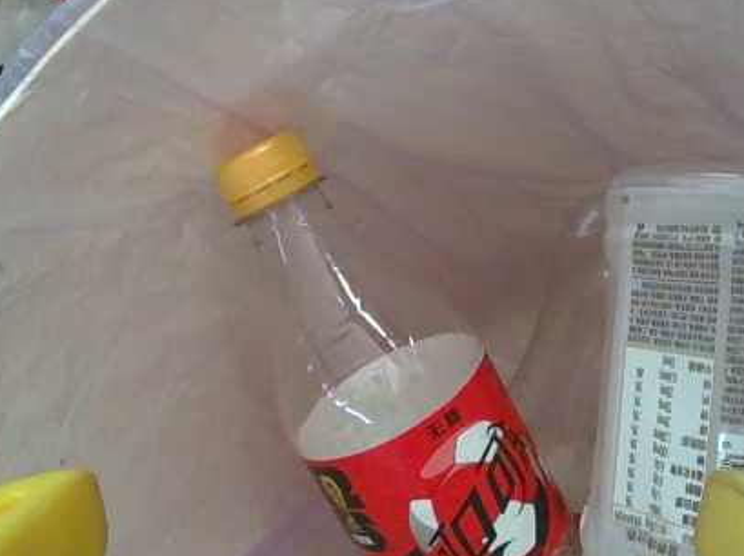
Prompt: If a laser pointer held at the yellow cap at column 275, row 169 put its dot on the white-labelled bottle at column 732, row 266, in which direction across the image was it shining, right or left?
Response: right

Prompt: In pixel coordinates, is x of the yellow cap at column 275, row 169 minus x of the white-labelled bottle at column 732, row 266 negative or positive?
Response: negative

